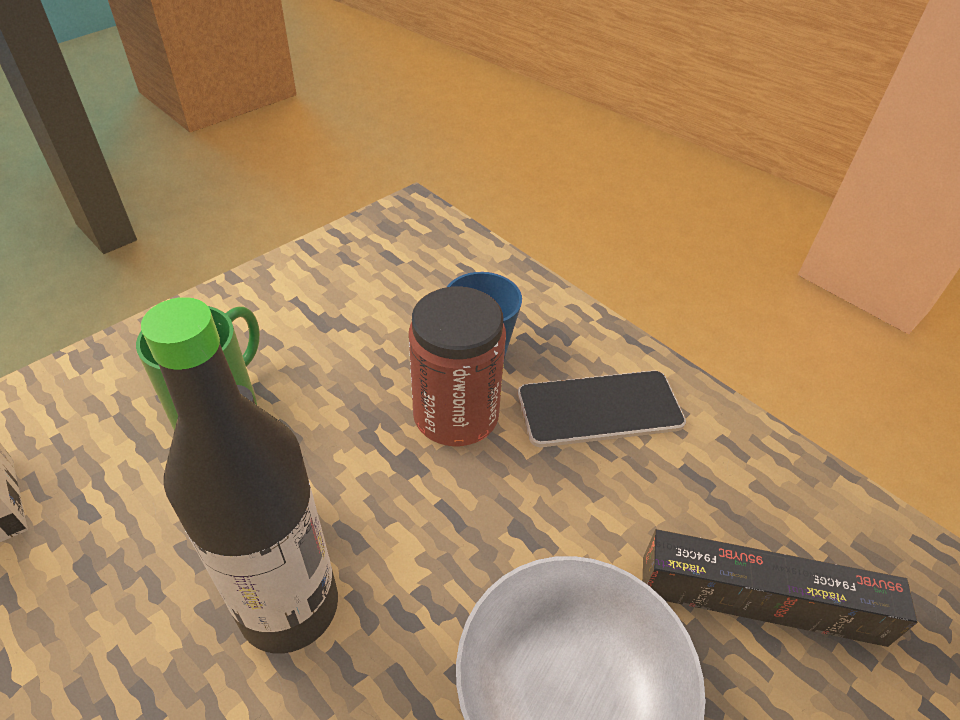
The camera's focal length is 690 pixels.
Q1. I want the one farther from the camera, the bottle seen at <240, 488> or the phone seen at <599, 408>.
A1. The phone

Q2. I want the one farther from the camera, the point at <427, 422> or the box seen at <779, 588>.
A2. The point at <427, 422>

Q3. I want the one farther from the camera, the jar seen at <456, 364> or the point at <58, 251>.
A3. The point at <58, 251>

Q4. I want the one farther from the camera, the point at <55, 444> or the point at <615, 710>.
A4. The point at <55, 444>

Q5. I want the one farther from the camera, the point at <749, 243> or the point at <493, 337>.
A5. The point at <749, 243>

